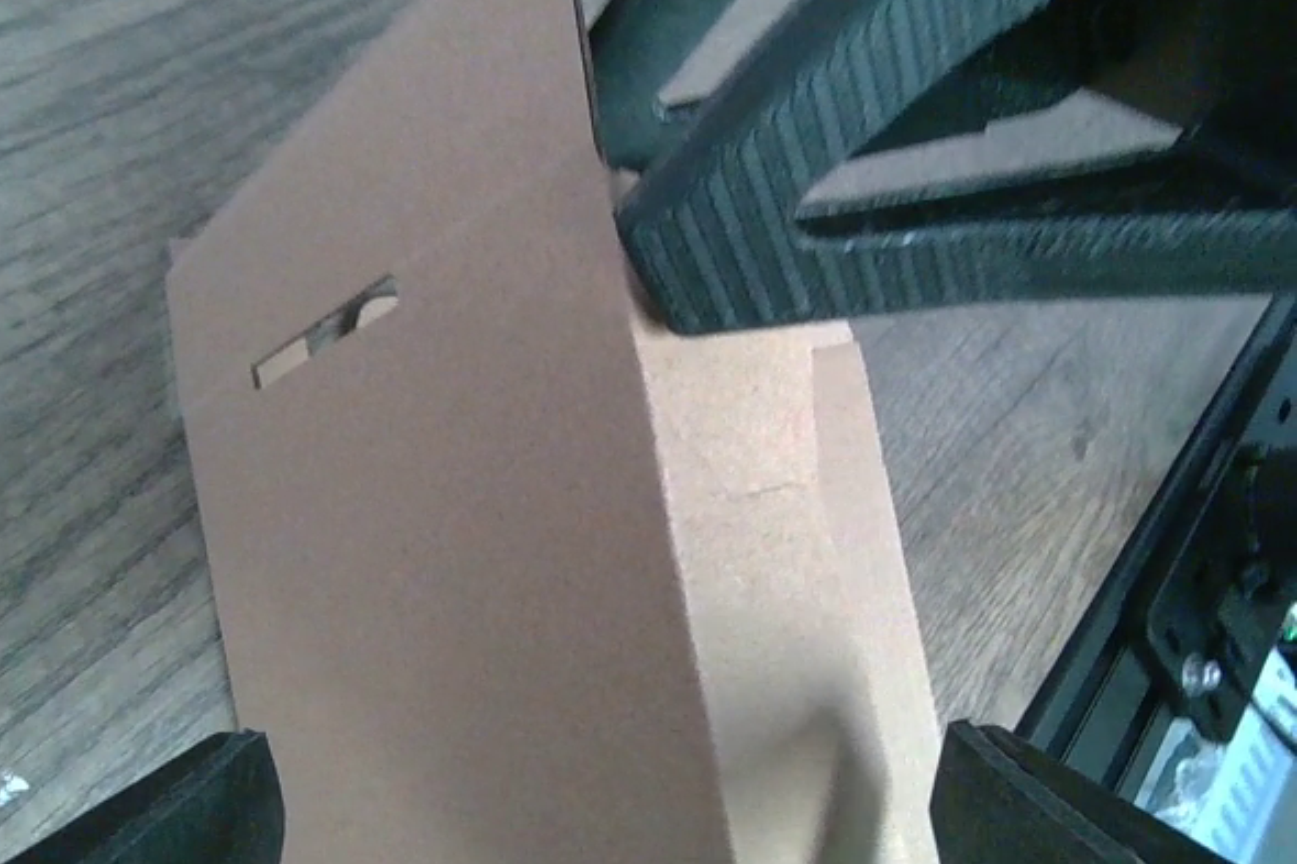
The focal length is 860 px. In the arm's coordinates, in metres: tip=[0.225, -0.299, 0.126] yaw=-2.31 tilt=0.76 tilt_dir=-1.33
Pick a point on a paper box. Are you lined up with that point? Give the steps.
Paper box: at (572, 636)
Where the gripper would land if it went straight down: (607, 780)
Error right in the image ~ -0.004 m
Error up in the image ~ 0.016 m
Image right, in the arm's axes = (cos(yaw), sin(yaw)) = (cos(-2.31), sin(-2.31)) = (-0.674, -0.739)
Image up, in the arm's axes = (-sin(yaw), cos(yaw)) = (0.739, -0.674)
Move = error right * image right + error up * image up = -0.004 * (-0.674, -0.739) + 0.016 * (0.739, -0.674) = (0.015, -0.008) m
New position = tip + move = (0.225, -0.299) + (0.015, -0.008) = (0.240, -0.307) m
Distance to move = sqrt(0.015**2 + (-0.008)**2) = 0.017 m
Lined up (within 0.02 m)? 0.017 < 0.02, so yes
